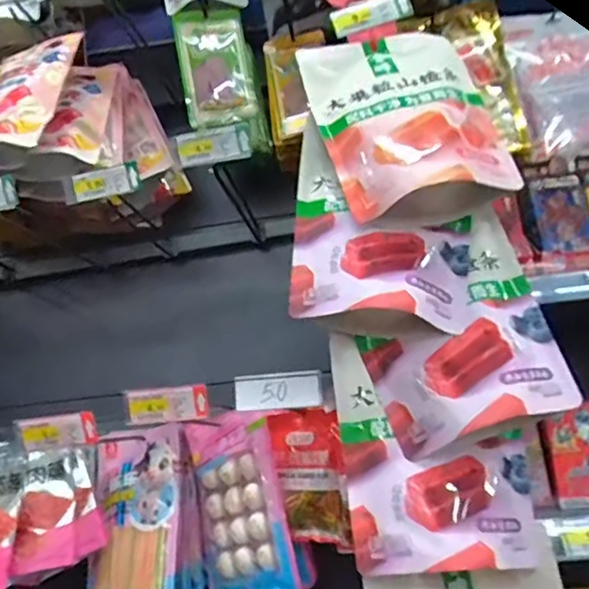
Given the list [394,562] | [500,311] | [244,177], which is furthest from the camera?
[244,177]

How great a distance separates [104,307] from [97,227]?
7.42 inches

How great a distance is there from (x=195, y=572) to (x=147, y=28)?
1.040 meters

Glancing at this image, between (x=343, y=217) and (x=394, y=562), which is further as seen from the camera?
(x=343, y=217)

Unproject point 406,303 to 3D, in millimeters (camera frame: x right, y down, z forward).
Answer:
(107, 9, 540)

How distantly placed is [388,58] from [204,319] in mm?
635

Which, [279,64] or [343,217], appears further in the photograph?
[279,64]

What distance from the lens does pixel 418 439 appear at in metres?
0.531

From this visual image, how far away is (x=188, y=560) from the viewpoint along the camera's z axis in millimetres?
870

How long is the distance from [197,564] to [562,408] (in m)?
0.611

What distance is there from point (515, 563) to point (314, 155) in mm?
468

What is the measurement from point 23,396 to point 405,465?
0.936 metres

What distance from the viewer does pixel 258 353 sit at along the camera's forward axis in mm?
1146

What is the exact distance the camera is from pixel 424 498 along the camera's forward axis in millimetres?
513

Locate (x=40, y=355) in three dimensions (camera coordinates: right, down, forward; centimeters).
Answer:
(-52.9, 12.7, 117.5)

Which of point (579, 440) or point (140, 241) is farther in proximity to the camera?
point (140, 241)

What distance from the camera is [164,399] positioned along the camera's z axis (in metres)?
0.667

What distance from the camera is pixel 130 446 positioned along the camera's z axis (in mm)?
902

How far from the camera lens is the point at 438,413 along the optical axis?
1.707 ft

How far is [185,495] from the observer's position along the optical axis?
88.4 cm

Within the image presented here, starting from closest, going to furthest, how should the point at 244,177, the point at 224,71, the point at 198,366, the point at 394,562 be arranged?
the point at 394,562 → the point at 224,71 → the point at 244,177 → the point at 198,366

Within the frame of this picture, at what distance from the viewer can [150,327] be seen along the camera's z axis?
3.860 ft

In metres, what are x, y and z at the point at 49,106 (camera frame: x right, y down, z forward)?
(-0.365, -0.280, 0.841)
